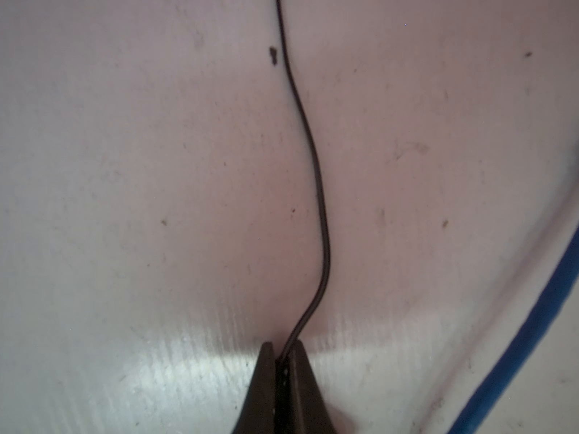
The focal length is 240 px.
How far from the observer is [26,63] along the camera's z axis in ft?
0.252

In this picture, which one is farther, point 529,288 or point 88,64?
point 529,288

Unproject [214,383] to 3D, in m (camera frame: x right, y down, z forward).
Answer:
(-0.031, 0.065, 0.100)

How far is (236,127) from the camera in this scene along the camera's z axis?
8.6 cm

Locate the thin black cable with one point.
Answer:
[319, 181]

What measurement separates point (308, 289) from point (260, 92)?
0.233 ft

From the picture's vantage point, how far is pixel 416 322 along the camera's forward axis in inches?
4.05

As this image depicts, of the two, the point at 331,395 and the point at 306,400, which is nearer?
the point at 306,400

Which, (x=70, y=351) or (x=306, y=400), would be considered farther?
(x=70, y=351)

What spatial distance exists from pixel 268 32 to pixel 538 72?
98mm

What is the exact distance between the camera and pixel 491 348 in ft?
0.352

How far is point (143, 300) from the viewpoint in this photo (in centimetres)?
9.2

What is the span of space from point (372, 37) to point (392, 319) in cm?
10.0

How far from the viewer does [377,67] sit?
87mm

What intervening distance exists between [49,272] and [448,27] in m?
0.166

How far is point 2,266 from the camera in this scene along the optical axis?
85mm

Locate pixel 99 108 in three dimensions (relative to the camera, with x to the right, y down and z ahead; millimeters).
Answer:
(-65, -35, 81)

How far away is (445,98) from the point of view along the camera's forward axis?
9.0 cm
